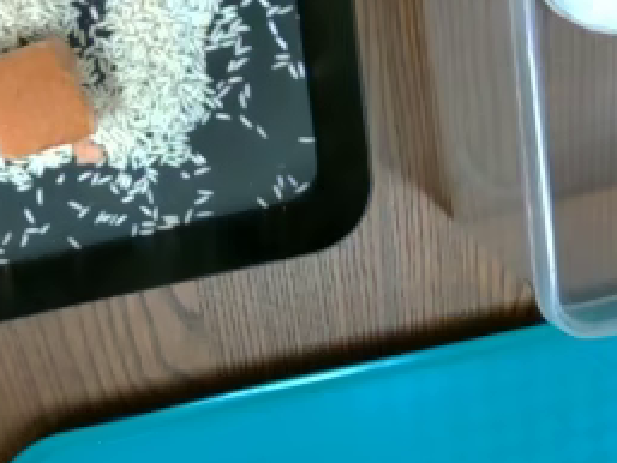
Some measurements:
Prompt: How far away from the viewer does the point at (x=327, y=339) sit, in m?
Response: 0.364 m

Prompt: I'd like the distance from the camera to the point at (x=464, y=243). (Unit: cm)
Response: 36.8 cm

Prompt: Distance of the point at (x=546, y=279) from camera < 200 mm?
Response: No

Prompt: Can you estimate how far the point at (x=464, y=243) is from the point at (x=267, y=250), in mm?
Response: 95 mm

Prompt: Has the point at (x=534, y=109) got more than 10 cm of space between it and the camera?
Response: Yes

